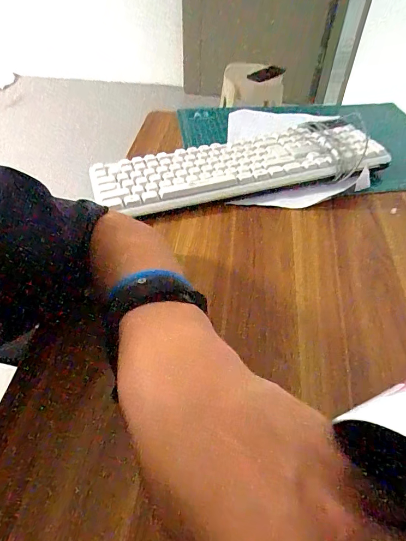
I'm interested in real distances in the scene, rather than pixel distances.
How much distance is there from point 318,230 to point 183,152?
221 mm

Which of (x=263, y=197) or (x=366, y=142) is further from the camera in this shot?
(x=366, y=142)

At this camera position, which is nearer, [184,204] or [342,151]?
[184,204]

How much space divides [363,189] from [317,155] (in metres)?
0.082

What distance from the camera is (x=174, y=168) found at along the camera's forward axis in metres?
0.513

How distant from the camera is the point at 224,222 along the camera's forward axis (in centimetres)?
48.5

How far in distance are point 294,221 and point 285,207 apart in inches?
0.90

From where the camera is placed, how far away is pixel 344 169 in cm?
52.3

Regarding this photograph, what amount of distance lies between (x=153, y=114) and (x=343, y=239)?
17.41 inches

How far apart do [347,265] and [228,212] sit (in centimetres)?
16.9

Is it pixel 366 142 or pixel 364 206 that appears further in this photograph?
pixel 366 142

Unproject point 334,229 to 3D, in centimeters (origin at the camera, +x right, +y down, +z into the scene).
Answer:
(17.3, -5.4, 48.5)

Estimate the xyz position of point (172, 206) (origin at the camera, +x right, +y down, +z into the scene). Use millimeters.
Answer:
(-39, -82, 473)

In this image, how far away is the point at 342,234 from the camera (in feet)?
1.568

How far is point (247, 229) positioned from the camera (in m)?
0.490

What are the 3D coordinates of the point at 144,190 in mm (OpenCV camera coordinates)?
(-76, -104, 479)

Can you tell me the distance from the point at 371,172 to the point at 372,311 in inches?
8.10

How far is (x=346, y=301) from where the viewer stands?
0.497m

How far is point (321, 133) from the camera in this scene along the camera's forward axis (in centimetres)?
58.1

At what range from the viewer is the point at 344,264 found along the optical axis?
48.0 centimetres

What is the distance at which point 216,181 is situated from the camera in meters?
0.495
